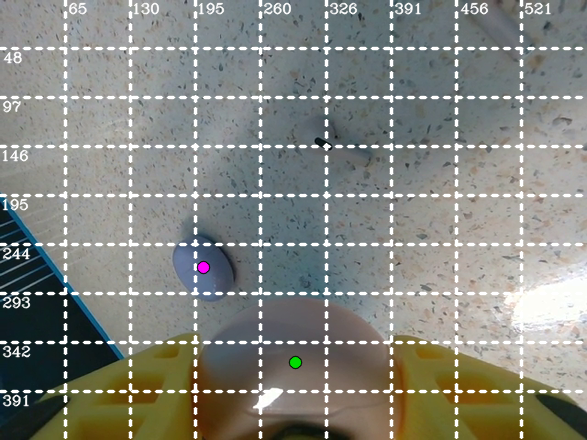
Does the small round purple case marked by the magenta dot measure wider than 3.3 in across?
No.
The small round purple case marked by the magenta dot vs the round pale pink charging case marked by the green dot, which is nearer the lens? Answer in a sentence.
Of the small round purple case marked by the magenta dot and the round pale pink charging case marked by the green dot, the camera is closer to the round pale pink charging case.
